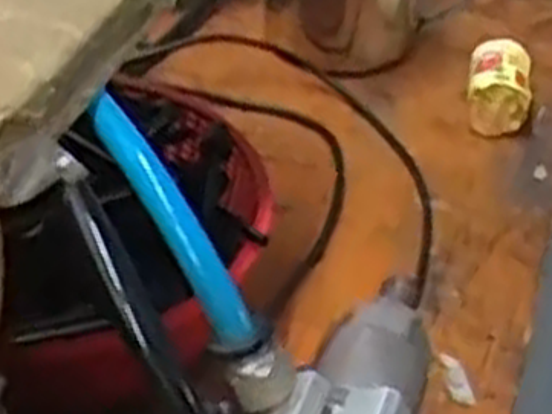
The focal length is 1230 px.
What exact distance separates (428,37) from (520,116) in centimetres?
7.9

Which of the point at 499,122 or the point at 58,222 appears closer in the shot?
the point at 58,222

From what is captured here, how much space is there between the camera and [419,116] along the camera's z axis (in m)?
0.513

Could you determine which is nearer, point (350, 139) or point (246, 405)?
point (246, 405)

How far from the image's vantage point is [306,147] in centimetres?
48.8

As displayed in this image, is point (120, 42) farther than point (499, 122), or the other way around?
point (499, 122)

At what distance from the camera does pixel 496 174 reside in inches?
19.46

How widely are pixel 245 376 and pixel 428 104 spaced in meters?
0.287

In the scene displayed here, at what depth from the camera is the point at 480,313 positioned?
423 millimetres

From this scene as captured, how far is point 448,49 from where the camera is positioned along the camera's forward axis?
1.858 ft

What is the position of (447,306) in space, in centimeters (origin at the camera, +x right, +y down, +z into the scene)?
(5.9, 3.4, 42.5)

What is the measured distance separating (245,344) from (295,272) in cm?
17.8

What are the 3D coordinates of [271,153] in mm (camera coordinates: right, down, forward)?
(-2, -21, 483)

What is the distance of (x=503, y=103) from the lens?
0.496m

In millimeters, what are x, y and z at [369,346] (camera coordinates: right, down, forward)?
(23, 34, 303)

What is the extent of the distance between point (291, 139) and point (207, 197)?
0.089 m

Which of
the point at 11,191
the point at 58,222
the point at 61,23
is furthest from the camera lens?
the point at 58,222

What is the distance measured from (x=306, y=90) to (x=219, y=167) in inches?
4.70

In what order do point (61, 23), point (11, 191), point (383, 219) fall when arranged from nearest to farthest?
point (11, 191), point (61, 23), point (383, 219)

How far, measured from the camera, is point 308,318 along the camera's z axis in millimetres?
423

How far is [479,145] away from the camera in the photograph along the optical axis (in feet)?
1.654

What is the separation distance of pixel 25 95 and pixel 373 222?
0.231 meters

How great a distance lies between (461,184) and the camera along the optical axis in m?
0.484
